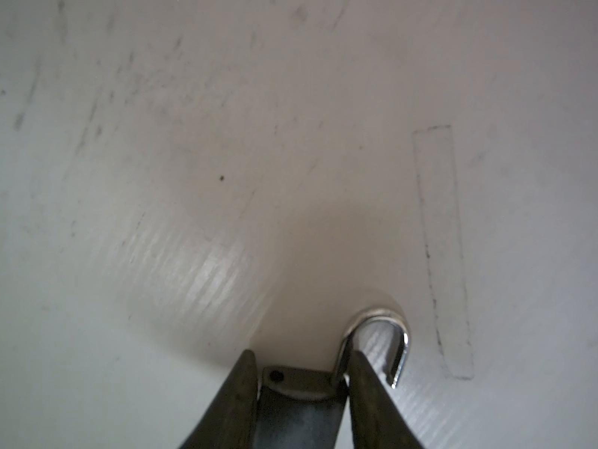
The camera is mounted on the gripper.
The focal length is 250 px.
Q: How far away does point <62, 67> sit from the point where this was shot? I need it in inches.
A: 3.1
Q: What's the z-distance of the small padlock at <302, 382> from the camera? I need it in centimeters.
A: 8.9
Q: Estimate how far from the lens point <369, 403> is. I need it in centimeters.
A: 6.9
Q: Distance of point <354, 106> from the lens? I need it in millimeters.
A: 77
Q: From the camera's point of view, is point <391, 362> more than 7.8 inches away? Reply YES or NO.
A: NO
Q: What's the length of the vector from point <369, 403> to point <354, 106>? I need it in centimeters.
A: 8.1
